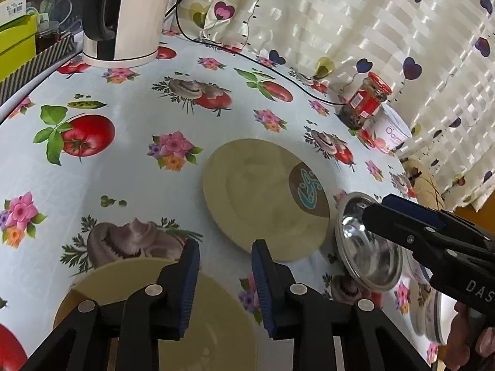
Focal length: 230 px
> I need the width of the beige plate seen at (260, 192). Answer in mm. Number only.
147
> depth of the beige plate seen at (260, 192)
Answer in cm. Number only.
24.5
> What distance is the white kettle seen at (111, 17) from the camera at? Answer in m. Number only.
0.223
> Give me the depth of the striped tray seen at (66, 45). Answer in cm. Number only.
27.7
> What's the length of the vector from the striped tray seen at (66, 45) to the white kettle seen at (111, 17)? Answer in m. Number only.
0.142
